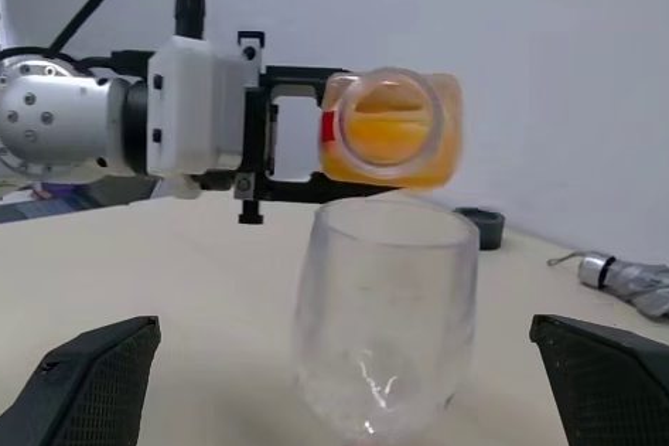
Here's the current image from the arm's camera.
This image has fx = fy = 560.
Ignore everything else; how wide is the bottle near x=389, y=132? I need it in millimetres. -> It measures about 52 mm.
